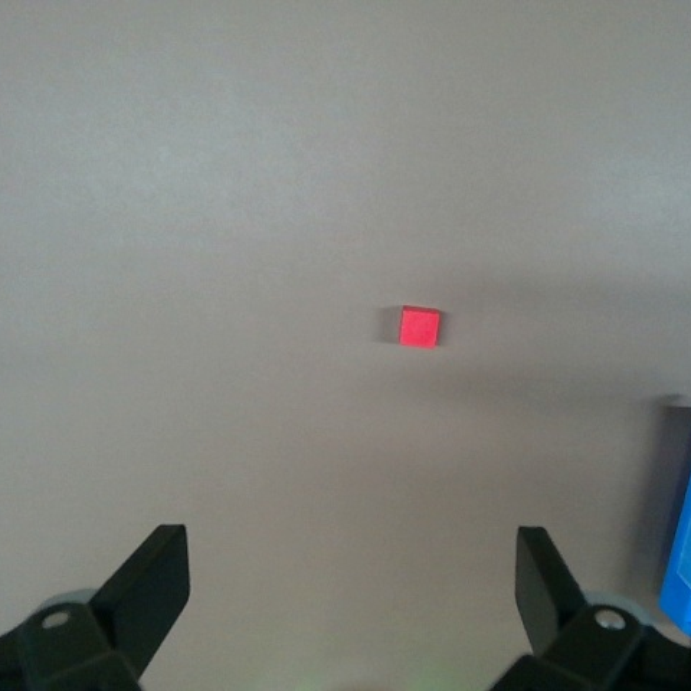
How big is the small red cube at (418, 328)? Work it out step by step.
Physical span ≈ 3.7 cm
Endpoints: (417, 345), (421, 308)
Span in pixels = √((421 − 417)² + (345 − 308)²) = 37 px
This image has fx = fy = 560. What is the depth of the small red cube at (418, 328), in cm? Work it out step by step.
Distance from the camera = focal length × physical span ÷ span in pixels = 560 × 3.7 ÷ 37 = 56.0 cm
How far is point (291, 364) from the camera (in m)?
0.579
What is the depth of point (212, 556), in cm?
62.5
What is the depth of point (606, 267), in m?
0.560
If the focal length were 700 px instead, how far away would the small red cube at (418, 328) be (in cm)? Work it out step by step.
Distance from the camera = focal length × physical span ÷ span in pixels = 700 × 3.7 ÷ 37 = 70.0 cm
